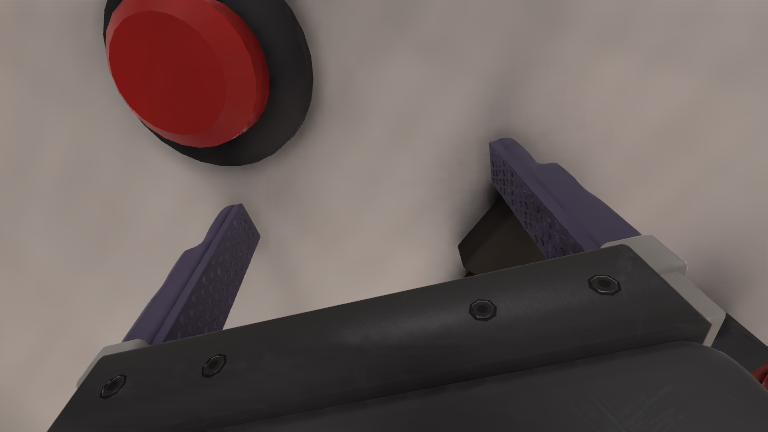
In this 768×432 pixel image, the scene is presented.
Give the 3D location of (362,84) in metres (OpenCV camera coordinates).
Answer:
(-0.009, -0.056, 0.143)

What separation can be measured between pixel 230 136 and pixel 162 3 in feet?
0.14

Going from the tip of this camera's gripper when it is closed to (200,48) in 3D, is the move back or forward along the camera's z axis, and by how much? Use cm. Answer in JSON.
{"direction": "back", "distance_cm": 4.6}

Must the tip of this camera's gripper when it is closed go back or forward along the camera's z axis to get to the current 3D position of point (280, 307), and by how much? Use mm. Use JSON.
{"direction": "forward", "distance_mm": 53}

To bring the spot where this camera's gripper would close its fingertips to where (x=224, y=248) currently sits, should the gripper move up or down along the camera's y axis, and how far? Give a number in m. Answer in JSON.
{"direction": "down", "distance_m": 0.023}

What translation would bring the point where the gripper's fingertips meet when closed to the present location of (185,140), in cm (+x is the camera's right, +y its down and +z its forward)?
(-6.6, -1.7, -2.7)

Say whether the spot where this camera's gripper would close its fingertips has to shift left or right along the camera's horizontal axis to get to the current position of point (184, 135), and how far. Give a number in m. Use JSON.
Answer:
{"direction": "left", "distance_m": 0.064}

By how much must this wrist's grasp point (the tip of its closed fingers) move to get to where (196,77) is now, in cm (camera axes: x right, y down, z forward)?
(-5.4, -3.5, -4.1)

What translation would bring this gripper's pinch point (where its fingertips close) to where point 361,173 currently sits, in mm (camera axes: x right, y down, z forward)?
(-3, -10, 10)

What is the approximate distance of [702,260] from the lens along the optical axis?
0.18m

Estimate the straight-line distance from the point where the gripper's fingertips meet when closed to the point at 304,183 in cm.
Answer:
3.5

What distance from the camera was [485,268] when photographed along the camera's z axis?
0.16 m

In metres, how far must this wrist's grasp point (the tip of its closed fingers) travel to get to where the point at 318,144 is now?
0.03

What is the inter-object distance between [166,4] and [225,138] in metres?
0.04

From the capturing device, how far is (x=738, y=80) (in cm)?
13.7

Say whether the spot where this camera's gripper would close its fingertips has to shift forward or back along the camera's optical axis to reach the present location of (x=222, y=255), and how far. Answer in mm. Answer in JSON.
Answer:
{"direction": "back", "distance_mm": 26}

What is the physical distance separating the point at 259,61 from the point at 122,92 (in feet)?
0.15

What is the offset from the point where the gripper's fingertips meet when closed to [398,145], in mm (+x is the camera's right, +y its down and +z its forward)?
(14, -22, 3)

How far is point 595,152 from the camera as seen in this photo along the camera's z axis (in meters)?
0.15

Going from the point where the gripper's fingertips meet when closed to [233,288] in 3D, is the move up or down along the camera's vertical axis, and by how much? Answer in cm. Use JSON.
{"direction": "down", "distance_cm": 3.8}
